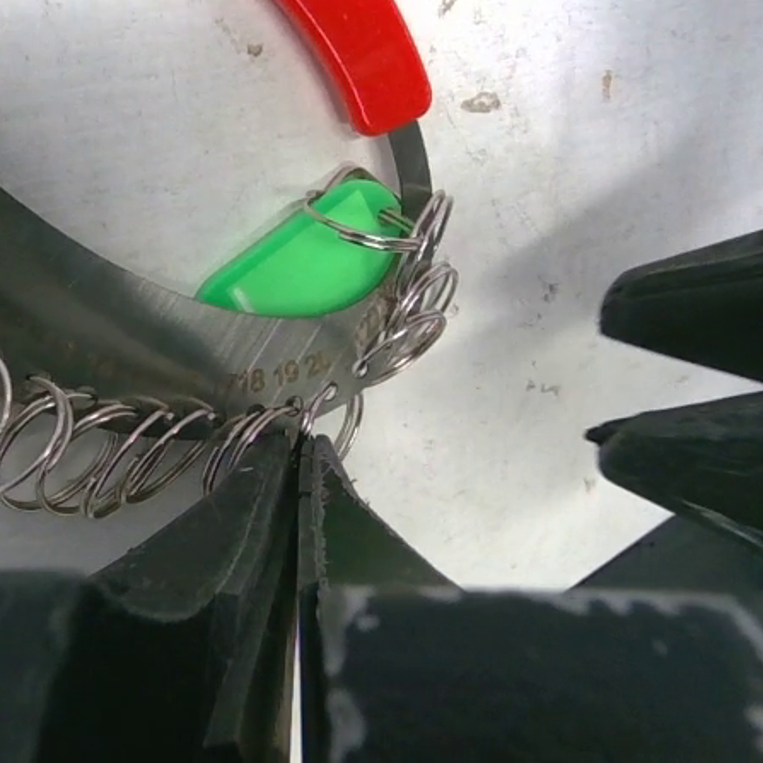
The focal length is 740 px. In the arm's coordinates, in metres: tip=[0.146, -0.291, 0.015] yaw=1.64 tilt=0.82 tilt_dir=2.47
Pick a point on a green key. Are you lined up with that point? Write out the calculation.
Green key: at (302, 275)
Spot straight below the gripper: (282, 437)
Offset right in the image: about 0.003 m
Offset up in the image: about 0.034 m
Image right, in the arm's axes = (cos(yaw), sin(yaw)) = (cos(1.64), sin(1.64)) = (-0.069, 0.998)
Image up, in the arm's axes = (-sin(yaw), cos(yaw)) = (-0.998, -0.069)
Move = offset right * image right + offset up * image up = 0.003 * (-0.069, 0.998) + 0.034 * (-0.998, -0.069) = (-0.034, 0.001) m
Goal = tip + move = (0.146, -0.291) + (-0.034, 0.001) = (0.112, -0.290) m
Length of the move = sqrt((-0.034)^2 + 0.001^2) = 0.034 m
Lined up (within 0.02 m)? 0.034 >= 0.02, so no
